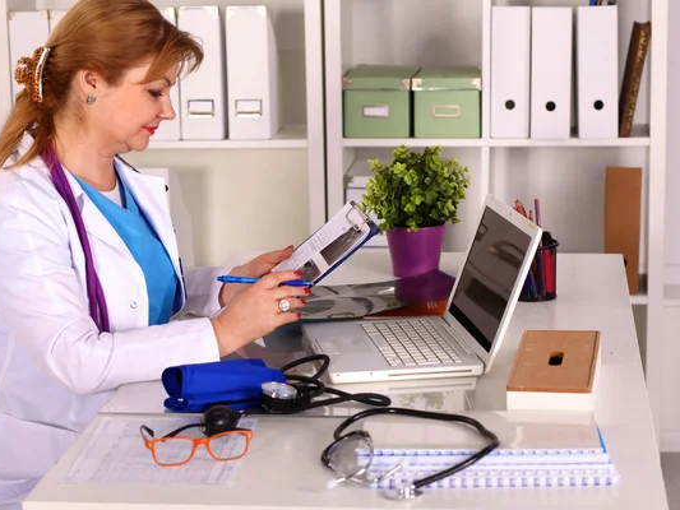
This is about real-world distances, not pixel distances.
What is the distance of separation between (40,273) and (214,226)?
66.9 inches

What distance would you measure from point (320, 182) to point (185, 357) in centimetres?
150

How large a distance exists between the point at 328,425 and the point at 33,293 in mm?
506

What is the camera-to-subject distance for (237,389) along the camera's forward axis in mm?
1471

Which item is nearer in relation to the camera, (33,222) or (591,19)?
(33,222)

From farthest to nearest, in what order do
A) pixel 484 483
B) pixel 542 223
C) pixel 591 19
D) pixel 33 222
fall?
1. pixel 542 223
2. pixel 591 19
3. pixel 33 222
4. pixel 484 483

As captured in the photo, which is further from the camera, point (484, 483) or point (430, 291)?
point (430, 291)

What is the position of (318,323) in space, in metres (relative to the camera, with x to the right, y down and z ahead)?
(-0.04, 0.12, 1.88)

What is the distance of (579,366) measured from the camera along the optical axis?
1.53 metres

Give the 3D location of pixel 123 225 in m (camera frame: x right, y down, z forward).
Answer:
(-0.39, -0.05, 1.90)

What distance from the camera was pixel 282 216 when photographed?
3270mm

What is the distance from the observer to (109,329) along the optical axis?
1763mm

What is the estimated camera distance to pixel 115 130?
1.82 metres

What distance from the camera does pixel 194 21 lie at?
2.95 m

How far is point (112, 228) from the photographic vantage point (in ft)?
5.91

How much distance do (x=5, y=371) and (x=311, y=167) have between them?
145cm

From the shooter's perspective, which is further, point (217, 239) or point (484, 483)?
point (217, 239)

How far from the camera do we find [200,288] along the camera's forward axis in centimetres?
213

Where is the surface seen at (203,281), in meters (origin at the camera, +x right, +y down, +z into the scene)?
(-0.27, 0.05, 2.14)

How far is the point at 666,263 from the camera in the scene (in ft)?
11.2

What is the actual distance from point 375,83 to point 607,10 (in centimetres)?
66

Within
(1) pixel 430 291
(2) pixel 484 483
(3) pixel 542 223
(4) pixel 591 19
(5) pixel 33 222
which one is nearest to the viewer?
(2) pixel 484 483

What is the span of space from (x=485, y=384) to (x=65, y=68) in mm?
860
